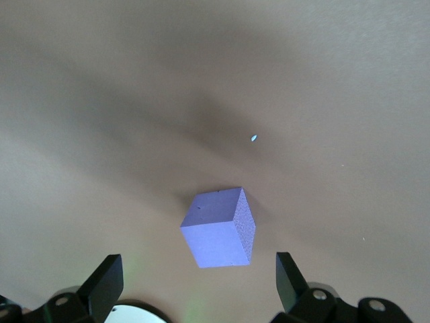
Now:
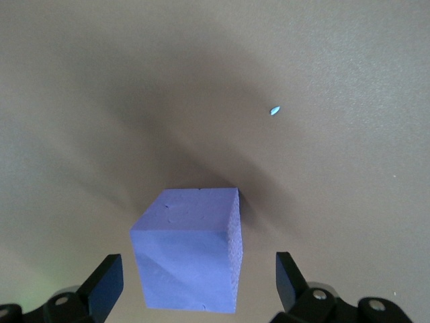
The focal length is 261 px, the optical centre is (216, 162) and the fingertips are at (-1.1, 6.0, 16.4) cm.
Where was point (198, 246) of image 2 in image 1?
[220, 230]
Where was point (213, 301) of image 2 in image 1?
[236, 259]
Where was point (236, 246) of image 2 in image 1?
[246, 225]
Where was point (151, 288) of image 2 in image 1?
[199, 256]
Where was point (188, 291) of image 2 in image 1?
[220, 255]
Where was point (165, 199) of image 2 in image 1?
[197, 202]
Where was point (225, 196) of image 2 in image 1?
[234, 195]
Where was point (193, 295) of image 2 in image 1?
[224, 257]
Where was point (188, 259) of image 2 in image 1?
[216, 238]
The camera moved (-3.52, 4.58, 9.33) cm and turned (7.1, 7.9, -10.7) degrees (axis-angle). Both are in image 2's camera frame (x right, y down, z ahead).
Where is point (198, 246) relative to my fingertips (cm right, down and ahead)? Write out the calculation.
In image 1: (220, 230)
Lens distortion: small
Corrected for the turn = (220, 230) rotated by (-7.1, -7.9, 10.7) degrees = (167, 263)
Parallax in x = 167 - 198 = -31 px
Pixels from centre = 167 - 216 = -49 px
Depth = (focal length * move right - pixels from centre * move ahead) / parallax = (261 * (-3.52) - (-49) * 9.33) / (-31) = (-918.72 - (-457.17)) / (-31) = -461.55 / (-31) = 14.9 cm
Right of the camera = (x - centre x) * depth / focal length = (198 - 216) * 14.9 / 261 = -1.0 cm
Down from the camera = (y - centre y) * depth / focal length = (246 - 162) * 14.9 / 261 = 4.8 cm
From the fingertips = (right, down, depth) - fingertips = (-1.0, 4.8, 14.9) - (-1.1, 6.0, 16.4) = (0.1, -1.2, -1.5) cm
Between the fingers? maybe
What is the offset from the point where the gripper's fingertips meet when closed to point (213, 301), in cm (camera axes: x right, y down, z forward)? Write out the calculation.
In image 1: (236, 259)
Lens distortion: small
Corrected for the turn = (236, 259) rotated by (-7.1, -7.9, 10.7) degrees = (178, 297)
Parallax in x = 178 - 213 = -35 px
Pixels from centre = 178 - 216 = -38 px
Depth = (focal length * move right - pixels from centre * move ahead) / parallax = (261 * (-3.52) - (-38) * 9.33) / (-35) = (-918.72 - (-354.54)) / (-35) = -564.18 / (-35) = 16.1 cm
Right of the camera = (x - centre x) * depth / focal length = (213 - 216) * 16.1 / 261 = -0.2 cm
Down from the camera = (y - centre y) * depth / focal length = (301 - 162) * 16.1 / 261 = 8.6 cm
From the fingertips = (right, down, depth) - fingertips = (-0.2, 8.6, 16.1) - (-1.1, 6.0, 16.4) = (0.9, 2.6, -0.3) cm
Between the fingers? no
